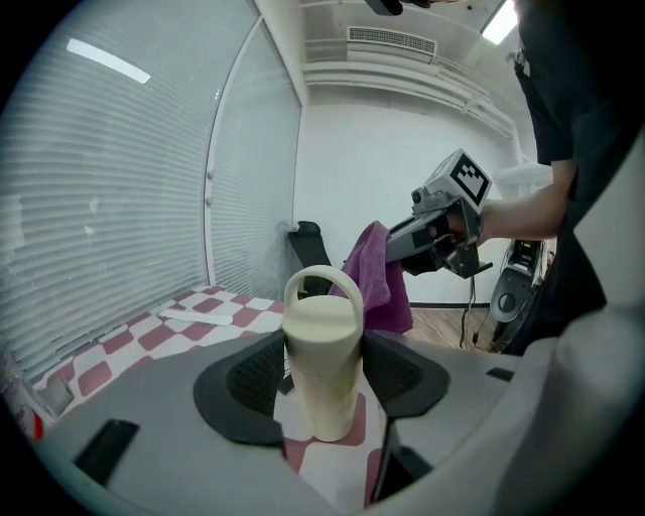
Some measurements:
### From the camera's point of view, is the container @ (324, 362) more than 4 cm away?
Yes.

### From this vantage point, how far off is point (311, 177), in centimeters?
159.2

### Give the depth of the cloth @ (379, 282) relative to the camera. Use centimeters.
14.2

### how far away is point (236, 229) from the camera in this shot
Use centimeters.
71.6

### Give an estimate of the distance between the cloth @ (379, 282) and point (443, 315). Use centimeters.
233.5

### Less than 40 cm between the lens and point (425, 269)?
Yes.

